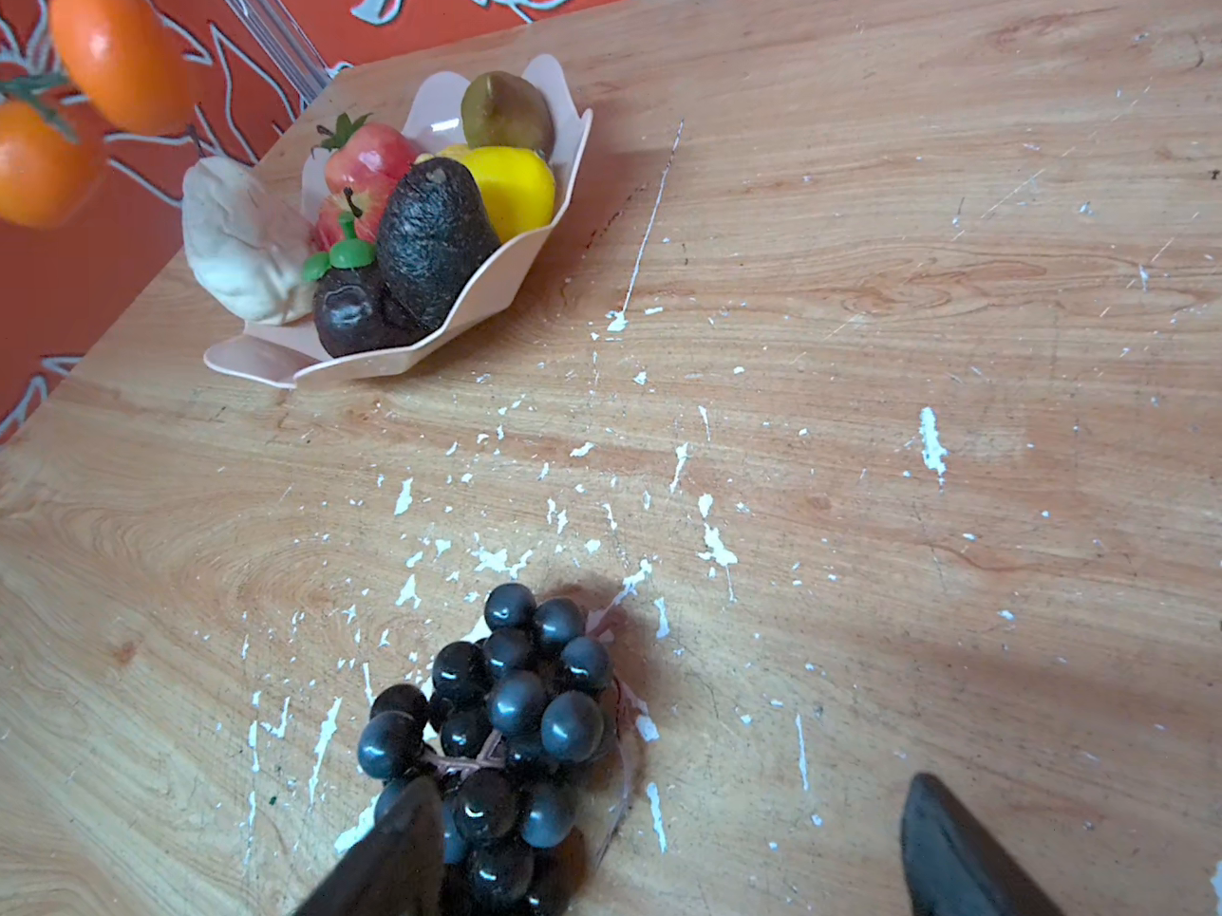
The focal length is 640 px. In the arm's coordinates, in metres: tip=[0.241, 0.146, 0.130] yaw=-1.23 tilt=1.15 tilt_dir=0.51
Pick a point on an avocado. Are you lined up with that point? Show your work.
Avocado: pixel (433, 238)
Where the gripper would land if lowered straight down: (828, 894)
Offset right in the picture ≈ -0.131 m
Offset up in the picture ≈ 0.230 m
Picture right, in the arm's axes = (cos(yaw), sin(yaw)) = (cos(-1.23), sin(-1.23)) = (0.334, -0.942)
Picture up, in the arm's axes = (-sin(yaw), cos(yaw)) = (0.942, 0.334)
Move = offset right · picture right + offset up · picture up = -0.131 · (0.334, -0.942) + 0.230 · (0.942, 0.334) = (0.173, 0.200) m
New position = tip + move = (0.241, 0.146) + (0.173, 0.200) = (0.414, 0.346) m
Length of the move = √(0.173² + 0.200²) = 0.264 m
Lined up (within 0.02 m)? 0.264 ≥ 0.02, so no
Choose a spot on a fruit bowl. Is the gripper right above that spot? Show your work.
Fruit bowl: pixel (274, 353)
Where the gripper would land if lowered straight down: (828, 894)
Offset right in the picture ≈ -0.276 m
Offset up in the picture ≈ 0.248 m
Picture right, in the arm's axes = (cos(yaw), sin(yaw)) = (cos(-1.23), sin(-1.23)) = (0.334, -0.942)
Picture up, in the arm's axes = (-sin(yaw), cos(yaw)) = (0.942, 0.334)
Move = offset right · picture right + offset up · picture up = -0.276 · (0.334, -0.942) + 0.248 · (0.942, 0.334) = (0.141, 0.343) m
New position = tip + move = (0.241, 0.146) + (0.141, 0.343) = (0.382, 0.489) m
Length of the move = √(0.141² + 0.343²) = 0.371 m
Lined up (within 0.02 m)? 0.371 ≥ 0.02, so no
